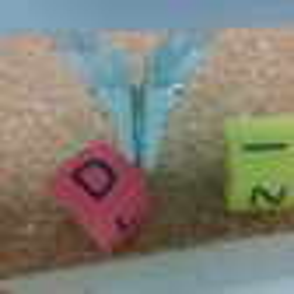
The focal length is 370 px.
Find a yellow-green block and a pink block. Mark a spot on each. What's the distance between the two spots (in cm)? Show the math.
Yellow-green block: at (260, 166), depth ≈ 17.0 cm
Pink block: at (106, 194), depth ≈ 16.2 cm
Offset across the image ≈ 7.1 cm
Depth offset = 17.0 − 16.2 = 0.8 cm
Straight-line distance = √(offset across the image² + depth offset²) = √(7.1² + 0.8²) = 7.1 cm
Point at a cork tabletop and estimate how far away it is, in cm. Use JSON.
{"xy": [54, 106], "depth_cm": 24.4}
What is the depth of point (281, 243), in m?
0.201
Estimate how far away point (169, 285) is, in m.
0.283
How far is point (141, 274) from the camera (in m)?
0.216
